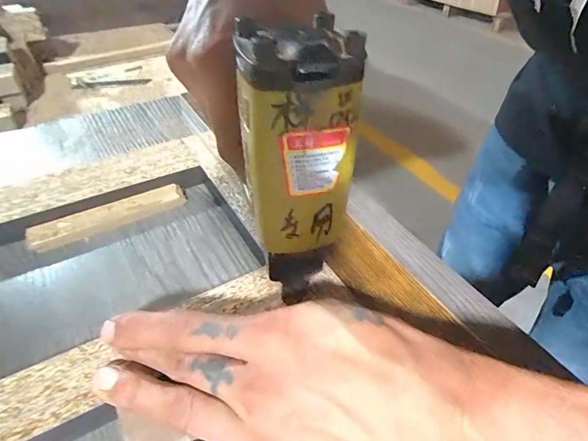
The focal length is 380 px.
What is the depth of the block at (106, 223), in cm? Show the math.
Edge pixels: (26, 243), (185, 194)
Physical size ≈ 13.1 cm
Apparent size = √((185 - 26)² + (243 - 194)²) = 166 px
Depth = focal length · physical size / apparent size = 380 · 13.1 / 166 = 30.0 cm
